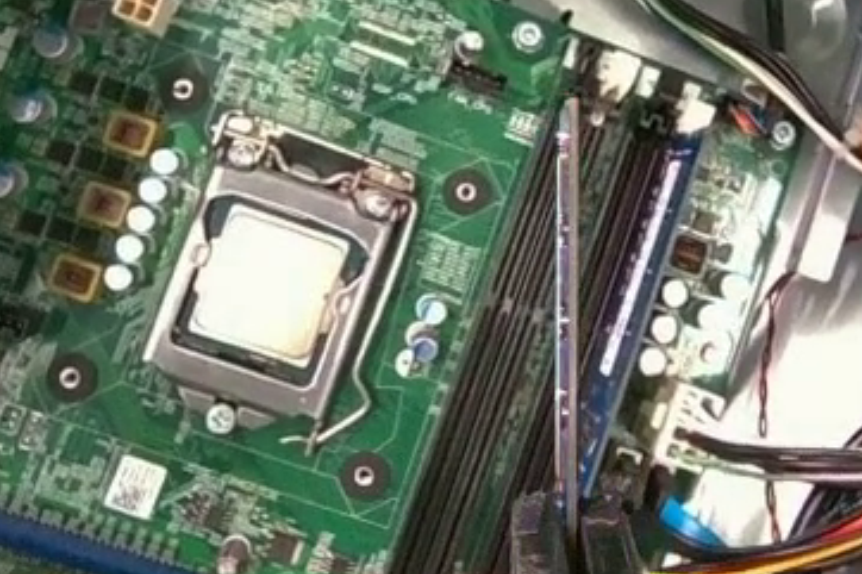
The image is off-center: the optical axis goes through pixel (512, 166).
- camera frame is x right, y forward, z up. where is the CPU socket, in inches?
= (-2.1, 9.1, -0.9)
